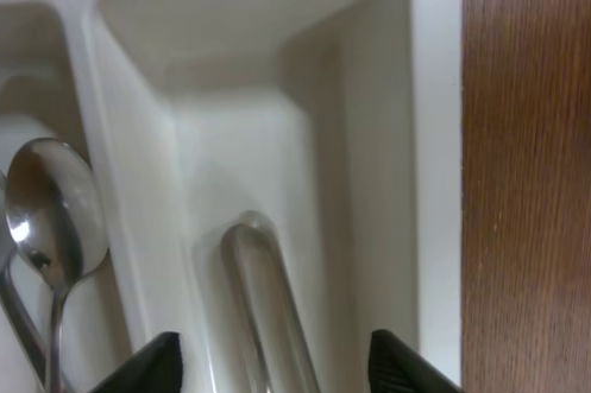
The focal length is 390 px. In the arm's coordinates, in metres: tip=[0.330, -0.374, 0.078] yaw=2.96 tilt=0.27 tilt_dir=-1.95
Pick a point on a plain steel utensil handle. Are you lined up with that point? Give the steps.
Plain steel utensil handle: at (251, 254)
Going straight down, the gripper lands at: (267, 255)
Offset right in the image ≈ -0.007 m
Offset up in the image ≈ 0.000 m
Image right, in the arm's axes = (cos(yaw), sin(yaw)) = (cos(2.96), sin(2.96)) = (-0.984, 0.181)
Image up, in the arm's axes = (-sin(yaw), cos(yaw)) = (-0.181, -0.984)
Move = offset right × image right + offset up × image up = -0.007 × (-0.984, 0.181) + 0.000 × (-0.181, -0.984) = (0.007, -0.001) m
Target = tip + move = (0.330, -0.374) + (0.007, -0.001) = (0.337, -0.375) m
Length of the move = √(0.007² + (-0.001)²) = 0.007 m
Lined up (within 0.02 m)? 0.007 < 0.02, so yes
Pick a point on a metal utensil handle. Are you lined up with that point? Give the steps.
Metal utensil handle: at (255, 227)
Going straight down, the gripper lands at: (267, 255)
Offset right in the image ≈ -0.005 m
Offset up in the image ≈ 0.012 m
Image right, in the arm's axes = (cos(yaw), sin(yaw)) = (cos(2.96), sin(2.96)) = (-0.984, 0.181)
Image up, in the arm's axes = (-sin(yaw), cos(yaw)) = (-0.181, -0.984)
Move = offset right × image right + offset up × image up = -0.005 × (-0.984, 0.181) + 0.012 × (-0.181, -0.984) = (0.003, -0.013) m
Target = tip + move = (0.330, -0.374) + (0.003, -0.013) = (0.333, -0.387) m
Length of the move = √(0.003² + (-0.013)²) = 0.013 m
Lined up (within 0.02 m)? 0.013 < 0.02, so yes
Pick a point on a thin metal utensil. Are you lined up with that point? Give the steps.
Thin metal utensil: at (54, 211)
Going straight down, the gripper lands at: (267, 255)
Offset right in the image ≈ -0.079 m
Offset up in the image ≈ 0.024 m
Image right, in the arm's axes = (cos(yaw), sin(yaw)) = (cos(2.96), sin(2.96)) = (-0.984, 0.181)
Image up, in the arm's axes = (-sin(yaw), cos(yaw)) = (-0.181, -0.984)
Move = offset right × image right + offset up × image up = -0.079 × (-0.984, 0.181) + 0.024 × (-0.181, -0.984) = (0.073, -0.038) m
Target = tip + move = (0.330, -0.374) + (0.073, -0.038) = (0.403, -0.412) m
Length of the move = √(0.073² + (-0.038)²) = 0.082 m
Lined up (within 0.02 m)? 0.082 ≥ 0.02, so no
